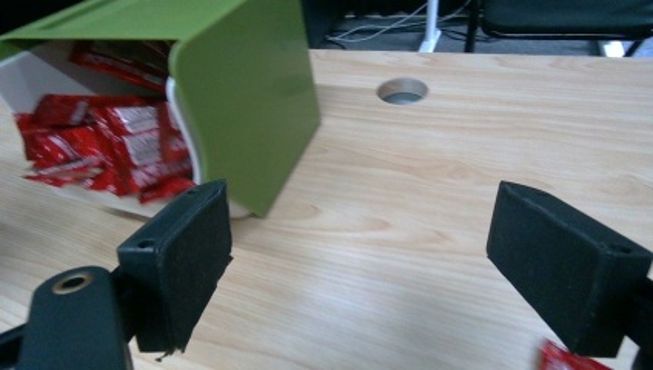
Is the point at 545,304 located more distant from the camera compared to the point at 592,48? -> No.
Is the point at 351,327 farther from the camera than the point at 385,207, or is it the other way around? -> The point at 385,207.
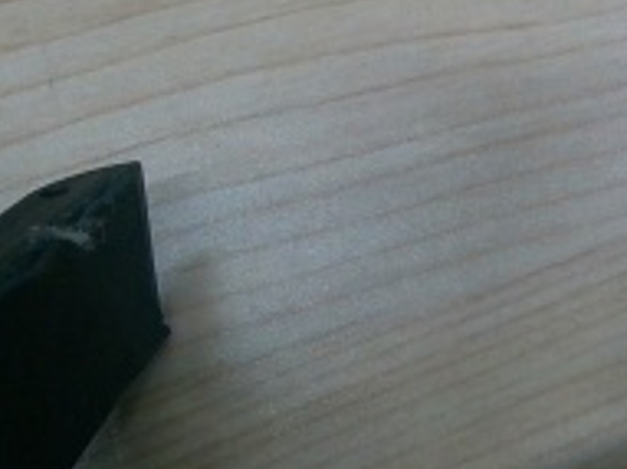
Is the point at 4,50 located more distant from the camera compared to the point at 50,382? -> Yes.
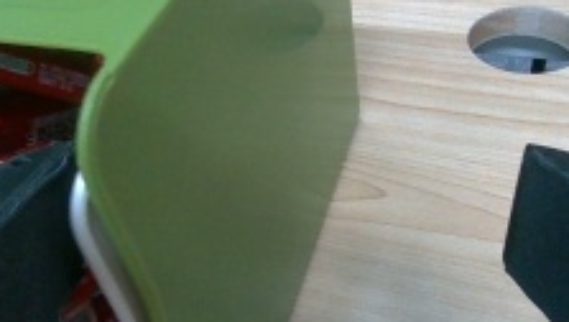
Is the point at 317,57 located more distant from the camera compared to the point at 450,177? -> No.
